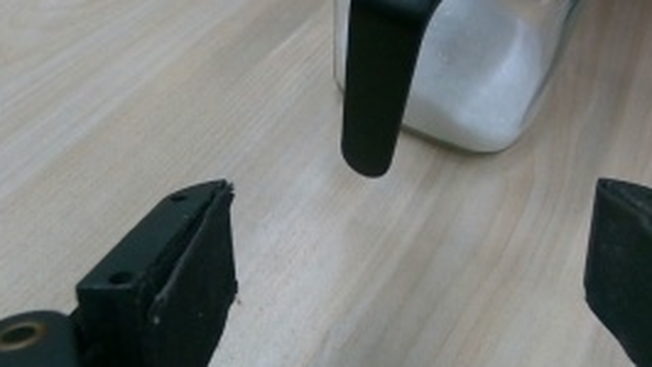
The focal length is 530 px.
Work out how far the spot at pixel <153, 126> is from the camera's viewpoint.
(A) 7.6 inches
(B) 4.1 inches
A
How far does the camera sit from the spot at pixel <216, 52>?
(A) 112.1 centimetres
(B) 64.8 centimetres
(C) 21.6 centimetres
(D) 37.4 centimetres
C
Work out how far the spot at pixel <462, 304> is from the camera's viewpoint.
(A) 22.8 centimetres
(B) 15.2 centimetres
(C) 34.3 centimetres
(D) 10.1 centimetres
B
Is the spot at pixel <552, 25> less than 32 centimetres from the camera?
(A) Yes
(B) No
A
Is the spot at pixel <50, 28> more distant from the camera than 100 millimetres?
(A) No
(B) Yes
B
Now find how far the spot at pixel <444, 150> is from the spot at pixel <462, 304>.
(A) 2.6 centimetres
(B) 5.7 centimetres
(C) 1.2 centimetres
B
